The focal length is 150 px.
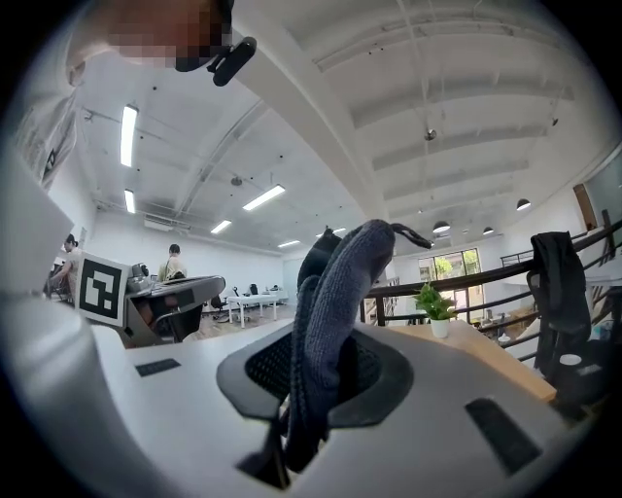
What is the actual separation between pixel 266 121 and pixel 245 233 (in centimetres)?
480.7

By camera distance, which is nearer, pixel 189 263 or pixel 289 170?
pixel 289 170

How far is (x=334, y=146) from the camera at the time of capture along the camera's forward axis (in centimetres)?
108.5

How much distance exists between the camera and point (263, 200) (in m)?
2.867

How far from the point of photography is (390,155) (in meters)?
2.743

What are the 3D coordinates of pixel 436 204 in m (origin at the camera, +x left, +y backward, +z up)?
(-4.247, -4.136, 1.510)

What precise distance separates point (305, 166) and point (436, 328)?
11.241 feet

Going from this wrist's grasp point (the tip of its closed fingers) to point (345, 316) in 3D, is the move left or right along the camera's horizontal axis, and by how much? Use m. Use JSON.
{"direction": "right", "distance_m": 0.023}

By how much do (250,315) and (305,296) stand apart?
5254mm

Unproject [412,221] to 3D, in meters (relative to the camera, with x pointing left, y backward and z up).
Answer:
(-3.873, -5.139, 1.066)

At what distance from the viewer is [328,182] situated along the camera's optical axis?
360.9 centimetres

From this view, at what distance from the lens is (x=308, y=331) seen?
6.7 centimetres

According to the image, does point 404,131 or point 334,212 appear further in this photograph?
point 334,212

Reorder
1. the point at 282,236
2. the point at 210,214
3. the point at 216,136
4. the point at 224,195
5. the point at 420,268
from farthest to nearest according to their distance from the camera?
the point at 282,236 > the point at 420,268 > the point at 210,214 > the point at 224,195 > the point at 216,136

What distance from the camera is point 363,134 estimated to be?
7.427ft

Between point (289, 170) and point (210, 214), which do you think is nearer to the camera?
point (289, 170)

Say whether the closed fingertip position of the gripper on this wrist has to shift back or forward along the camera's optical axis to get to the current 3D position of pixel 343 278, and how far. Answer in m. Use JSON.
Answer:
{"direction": "back", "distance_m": 0.036}

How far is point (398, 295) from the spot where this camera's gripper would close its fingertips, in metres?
1.109

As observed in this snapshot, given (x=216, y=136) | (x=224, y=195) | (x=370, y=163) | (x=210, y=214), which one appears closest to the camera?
(x=216, y=136)

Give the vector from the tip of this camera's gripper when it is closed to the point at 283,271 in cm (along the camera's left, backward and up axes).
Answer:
(150.1, -701.4, -110.3)

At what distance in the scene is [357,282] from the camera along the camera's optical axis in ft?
0.241

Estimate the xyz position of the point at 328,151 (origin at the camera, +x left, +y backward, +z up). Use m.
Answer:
(-0.128, -1.130, 0.832)

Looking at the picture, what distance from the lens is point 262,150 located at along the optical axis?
2.479 m

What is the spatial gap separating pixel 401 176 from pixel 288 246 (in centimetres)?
546.6

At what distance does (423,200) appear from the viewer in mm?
4059

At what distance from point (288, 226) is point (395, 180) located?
4137mm

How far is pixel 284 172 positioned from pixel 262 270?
4681 mm
